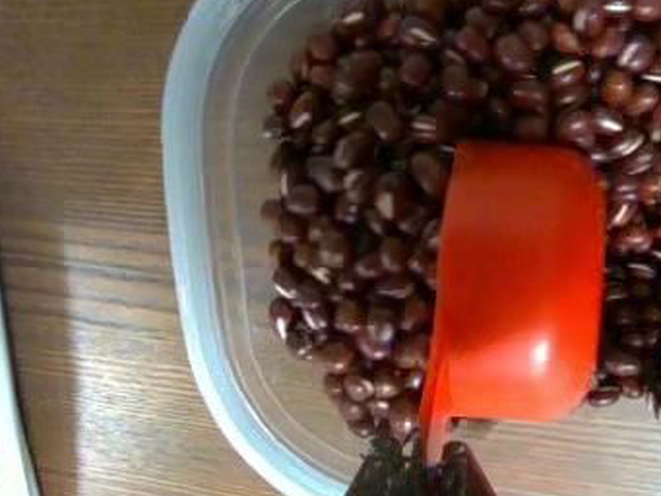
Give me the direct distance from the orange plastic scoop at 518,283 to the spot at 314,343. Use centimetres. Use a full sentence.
The orange plastic scoop at 518,283 and the spot at 314,343 are 5.4 cm apart.
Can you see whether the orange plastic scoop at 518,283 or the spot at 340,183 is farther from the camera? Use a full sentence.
Depth comparison of the orange plastic scoop at 518,283 and the spot at 340,183: the farther is the spot at 340,183.
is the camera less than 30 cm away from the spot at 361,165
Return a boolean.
True
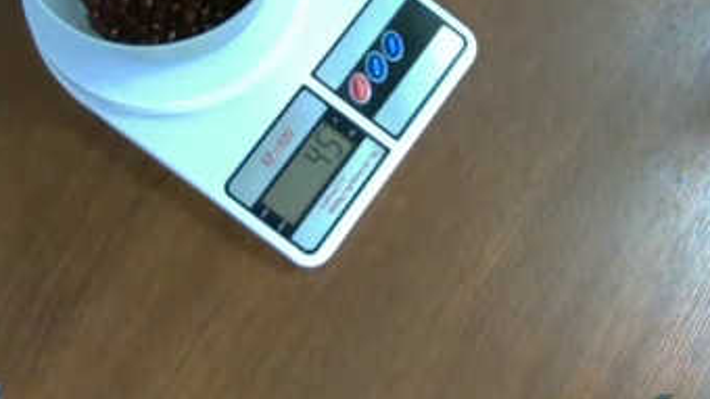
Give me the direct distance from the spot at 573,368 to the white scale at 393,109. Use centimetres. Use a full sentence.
The spot at 573,368 and the white scale at 393,109 are 16.0 cm apart.
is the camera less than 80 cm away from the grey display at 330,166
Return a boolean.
True
